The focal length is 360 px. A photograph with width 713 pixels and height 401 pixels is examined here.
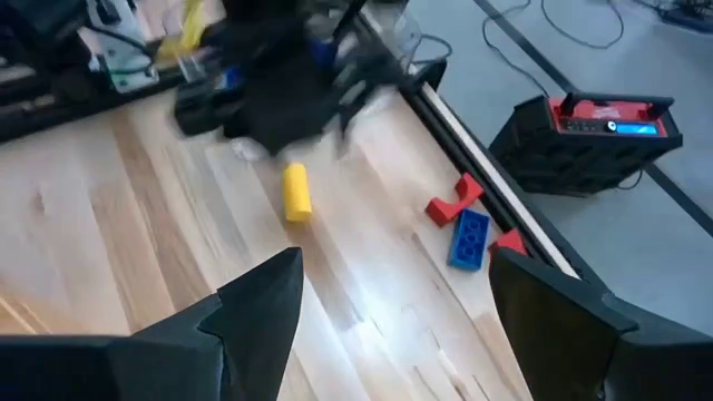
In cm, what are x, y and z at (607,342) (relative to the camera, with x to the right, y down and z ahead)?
(4.2, 2.4, 6.0)

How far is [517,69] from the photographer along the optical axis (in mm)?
1748

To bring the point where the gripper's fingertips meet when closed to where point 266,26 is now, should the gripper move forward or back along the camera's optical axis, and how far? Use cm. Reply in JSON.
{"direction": "forward", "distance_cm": 11.9}

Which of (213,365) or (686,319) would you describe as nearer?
(213,365)

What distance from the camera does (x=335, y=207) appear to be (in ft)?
1.38

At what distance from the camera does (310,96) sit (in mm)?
221

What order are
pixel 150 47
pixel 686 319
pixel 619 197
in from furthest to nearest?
pixel 619 197
pixel 686 319
pixel 150 47

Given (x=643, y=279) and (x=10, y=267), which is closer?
(x=10, y=267)

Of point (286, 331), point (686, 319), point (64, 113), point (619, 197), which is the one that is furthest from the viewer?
point (619, 197)

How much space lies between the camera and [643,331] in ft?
0.20

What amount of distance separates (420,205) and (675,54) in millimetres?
2335

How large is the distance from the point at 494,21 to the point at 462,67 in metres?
0.41

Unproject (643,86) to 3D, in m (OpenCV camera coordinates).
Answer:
(1.417, -0.582, 1.788)

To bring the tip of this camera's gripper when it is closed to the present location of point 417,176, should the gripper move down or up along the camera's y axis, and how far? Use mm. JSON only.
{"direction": "up", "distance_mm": 50}

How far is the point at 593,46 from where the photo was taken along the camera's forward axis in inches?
74.04

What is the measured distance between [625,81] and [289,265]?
7.390ft

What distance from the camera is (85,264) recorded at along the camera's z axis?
366 mm

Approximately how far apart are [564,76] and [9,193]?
2.04 meters

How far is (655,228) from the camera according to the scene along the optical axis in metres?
1.44

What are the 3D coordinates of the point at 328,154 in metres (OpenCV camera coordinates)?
(-0.042, -0.059, 0.449)

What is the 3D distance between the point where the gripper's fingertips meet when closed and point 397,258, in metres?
0.30

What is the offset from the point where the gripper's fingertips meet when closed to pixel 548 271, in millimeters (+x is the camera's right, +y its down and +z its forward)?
(34, -2, -23)

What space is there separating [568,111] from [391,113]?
879 millimetres

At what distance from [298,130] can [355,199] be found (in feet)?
0.66

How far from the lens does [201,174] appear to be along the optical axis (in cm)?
42.1

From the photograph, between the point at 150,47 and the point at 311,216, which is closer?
the point at 311,216

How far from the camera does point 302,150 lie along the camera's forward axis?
0.45 m
